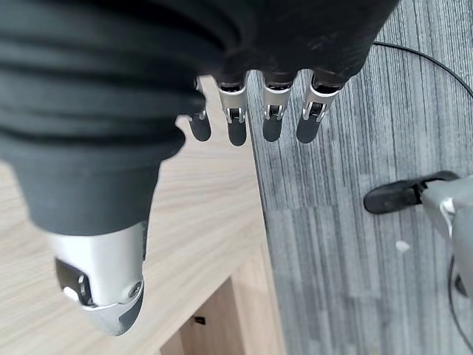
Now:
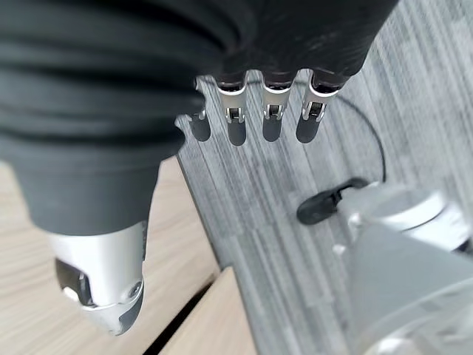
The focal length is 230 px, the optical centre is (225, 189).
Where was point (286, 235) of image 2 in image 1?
[346, 219]
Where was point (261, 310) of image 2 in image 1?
[300, 287]
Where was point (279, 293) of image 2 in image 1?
[323, 276]
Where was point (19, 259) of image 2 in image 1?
hidden
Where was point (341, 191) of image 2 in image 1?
[427, 183]
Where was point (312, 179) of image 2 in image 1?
[392, 164]
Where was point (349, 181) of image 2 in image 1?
[438, 174]
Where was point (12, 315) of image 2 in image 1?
hidden
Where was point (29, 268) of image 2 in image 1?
hidden
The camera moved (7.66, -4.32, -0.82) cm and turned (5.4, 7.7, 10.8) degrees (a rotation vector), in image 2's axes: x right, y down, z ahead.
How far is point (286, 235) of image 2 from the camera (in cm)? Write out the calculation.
Match in image 1: (346, 219)
Lens distortion: small
With the camera's turn undone = (346, 219) rotated by (-5.4, -7.7, -10.8) degrees = (315, 219)
Shift in x = 315 - 286 = 29 px
Pixels from centre = 315 - 225 = 90 px
Depth = (focal length * move right - pixels from centre * move ahead) / shift = (230 * 7.66 - 90 * (-0.82)) / 29 = (1761.8 - (-73.8)) / 29 = 1835.6 / 29 = 63.3 cm
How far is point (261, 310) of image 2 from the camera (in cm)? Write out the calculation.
Match in image 1: (300, 287)
Lens distortion: small
With the camera's turn undone = (300, 287) rotated by (-5.4, -7.7, -10.8) degrees = (288, 296)
Shift in x = 288 - 261 = 27 px
Pixels from centre = 288 - 225 = 63 px
Depth = (focal length * move right - pixels from centre * move ahead) / shift = (230 * 7.66 - 63 * (-0.82)) / 27 = (1761.8 - (-51.66)) / 27 = 1813.46 / 27 = 67.2 cm
